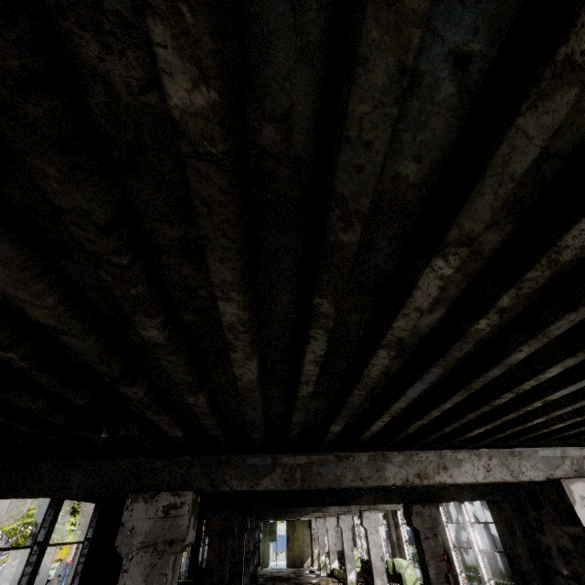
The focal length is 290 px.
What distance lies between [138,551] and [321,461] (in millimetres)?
2451

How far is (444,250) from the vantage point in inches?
52.4

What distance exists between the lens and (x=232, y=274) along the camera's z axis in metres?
1.41

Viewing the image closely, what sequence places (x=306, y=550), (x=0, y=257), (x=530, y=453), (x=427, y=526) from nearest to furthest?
1. (x=0, y=257)
2. (x=530, y=453)
3. (x=427, y=526)
4. (x=306, y=550)

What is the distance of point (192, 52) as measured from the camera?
748 millimetres

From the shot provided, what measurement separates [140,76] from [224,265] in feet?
2.38

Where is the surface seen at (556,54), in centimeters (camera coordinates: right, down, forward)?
(70, -63, 77)

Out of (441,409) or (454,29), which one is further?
(441,409)

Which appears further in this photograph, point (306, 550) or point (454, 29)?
point (306, 550)

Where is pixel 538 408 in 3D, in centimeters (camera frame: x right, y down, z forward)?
(309, 145, 367)

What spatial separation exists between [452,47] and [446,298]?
138cm

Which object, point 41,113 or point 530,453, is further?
point 530,453

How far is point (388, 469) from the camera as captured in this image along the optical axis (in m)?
4.22

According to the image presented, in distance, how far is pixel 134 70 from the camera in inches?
35.8

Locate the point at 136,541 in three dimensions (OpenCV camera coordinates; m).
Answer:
(-1.89, 3.02, 3.54)

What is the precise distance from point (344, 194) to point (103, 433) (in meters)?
2.53

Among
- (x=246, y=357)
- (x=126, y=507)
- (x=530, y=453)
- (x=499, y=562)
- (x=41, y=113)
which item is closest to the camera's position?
(x=41, y=113)

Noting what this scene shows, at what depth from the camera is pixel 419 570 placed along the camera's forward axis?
26.4 metres

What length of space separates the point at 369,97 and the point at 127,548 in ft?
16.4

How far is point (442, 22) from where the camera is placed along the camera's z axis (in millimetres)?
842

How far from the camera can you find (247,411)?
10.2 ft

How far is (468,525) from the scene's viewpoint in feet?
37.1

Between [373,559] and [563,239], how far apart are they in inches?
646
